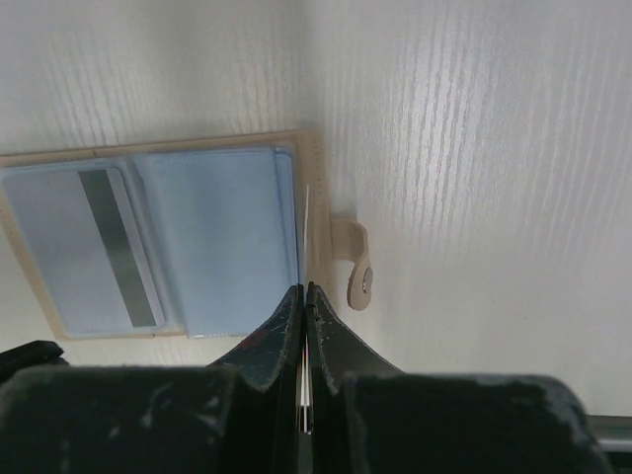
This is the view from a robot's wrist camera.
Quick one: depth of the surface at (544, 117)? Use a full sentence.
The surface at (544, 117) has a depth from the camera of 6.0 inches.
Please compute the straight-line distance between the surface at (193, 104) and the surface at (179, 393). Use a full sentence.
Between the surface at (193, 104) and the surface at (179, 393), the distance is 6.0 inches.
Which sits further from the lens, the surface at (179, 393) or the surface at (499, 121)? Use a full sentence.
Between the surface at (499, 121) and the surface at (179, 393), the more distant from the lens is the surface at (499, 121).
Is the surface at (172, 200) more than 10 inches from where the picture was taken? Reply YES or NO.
NO
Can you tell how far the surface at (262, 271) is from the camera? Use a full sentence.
From the viewpoint of this photo, the surface at (262, 271) is 7.3 inches away.
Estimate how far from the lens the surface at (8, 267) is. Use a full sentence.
Measured from the camera, the surface at (8, 267) is 8.0 inches away.
